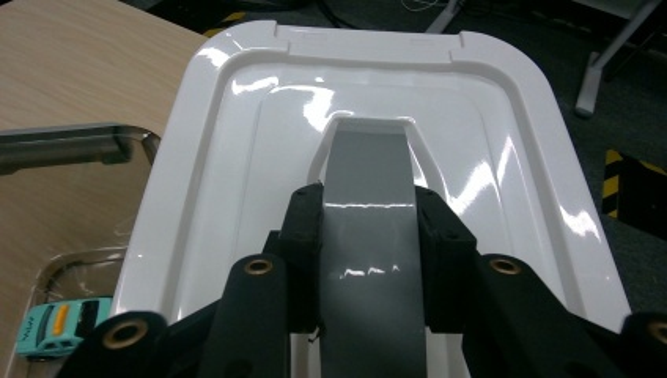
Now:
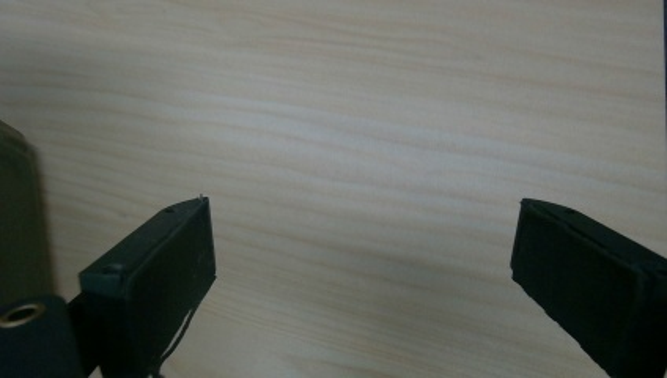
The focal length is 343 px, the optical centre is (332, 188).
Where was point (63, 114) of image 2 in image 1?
hidden
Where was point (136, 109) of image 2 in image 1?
hidden
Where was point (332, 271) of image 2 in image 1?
out of view
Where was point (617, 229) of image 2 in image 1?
out of view
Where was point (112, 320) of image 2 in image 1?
on the gripper
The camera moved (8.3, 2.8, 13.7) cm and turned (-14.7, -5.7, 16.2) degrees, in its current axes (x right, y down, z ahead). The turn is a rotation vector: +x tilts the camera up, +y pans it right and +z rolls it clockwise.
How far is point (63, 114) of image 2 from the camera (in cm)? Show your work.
In image 1: hidden, so can't triangulate
Depth by eye: about 20.5 cm
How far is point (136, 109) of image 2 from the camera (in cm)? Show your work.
In image 1: hidden, so can't triangulate
Depth by eye: about 20.0 cm
